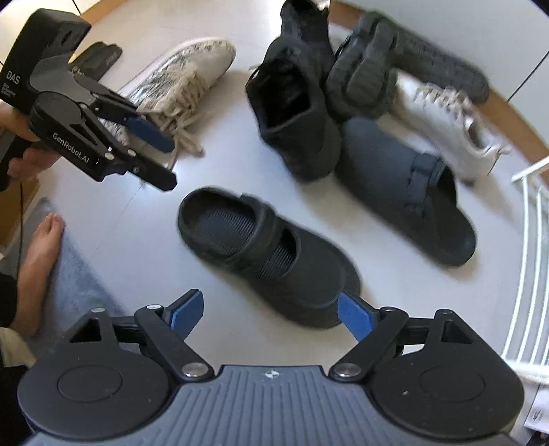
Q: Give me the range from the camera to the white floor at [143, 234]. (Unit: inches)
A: roughly 14.8 inches
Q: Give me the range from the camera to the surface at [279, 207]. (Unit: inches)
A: roughly 15.2 inches
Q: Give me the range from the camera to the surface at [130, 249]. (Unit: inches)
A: roughly 14.5 inches
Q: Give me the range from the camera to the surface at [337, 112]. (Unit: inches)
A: roughly 15.2 inches
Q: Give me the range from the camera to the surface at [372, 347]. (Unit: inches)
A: roughly 2.6 inches
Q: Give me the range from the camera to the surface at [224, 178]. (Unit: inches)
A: roughly 15.7 inches
